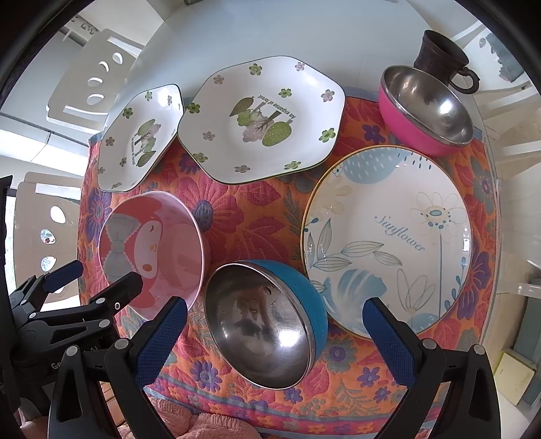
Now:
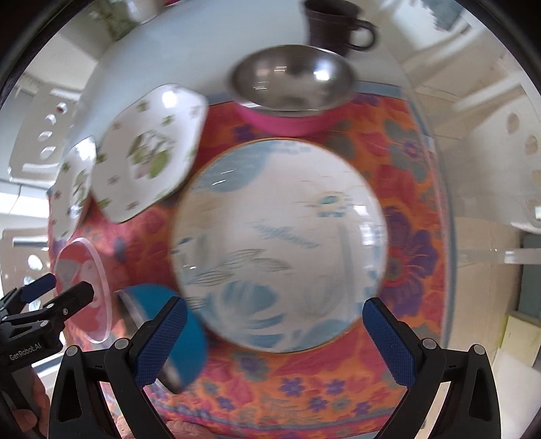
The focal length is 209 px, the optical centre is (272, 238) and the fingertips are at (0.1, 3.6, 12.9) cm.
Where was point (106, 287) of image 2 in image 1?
[201, 257]
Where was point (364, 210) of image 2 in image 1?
[460, 227]
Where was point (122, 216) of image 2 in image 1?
[232, 177]
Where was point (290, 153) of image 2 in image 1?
[414, 166]
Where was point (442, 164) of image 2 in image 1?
[500, 203]
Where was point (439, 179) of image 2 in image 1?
[499, 214]
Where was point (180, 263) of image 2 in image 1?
[307, 243]
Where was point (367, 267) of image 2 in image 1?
[456, 274]
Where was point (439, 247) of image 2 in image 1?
[492, 267]
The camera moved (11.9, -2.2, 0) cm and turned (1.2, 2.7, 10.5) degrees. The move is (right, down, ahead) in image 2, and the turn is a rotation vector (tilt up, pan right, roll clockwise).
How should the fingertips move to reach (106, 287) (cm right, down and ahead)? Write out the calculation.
Same point in image 1: (201, 257)
Lens distortion: too large to triangulate
Depth ≈ 17.1 cm
Right of the camera ≈ -18.3 cm
Down from the camera ≈ 5.5 cm
From the fingertips = (right, down, depth) - fingertips = (-18.3, 5.5, 17.1) - (0.1, 3.6, 12.9) = (-18.4, 1.9, 4.2) cm
Would closing now pinch that exact spot? no
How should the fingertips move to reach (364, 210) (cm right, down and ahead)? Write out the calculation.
Same point in image 1: (460, 227)
Lens distortion: too large to triangulate
Depth ≈ 18.1 cm
Right of the camera ≈ 8.6 cm
Down from the camera ≈ -2.6 cm
From the fingertips = (right, down, depth) - fingertips = (8.6, -2.6, 18.1) - (0.1, 3.6, 12.9) = (8.5, -6.2, 5.2) cm
Would closing now pinch that exact spot? no
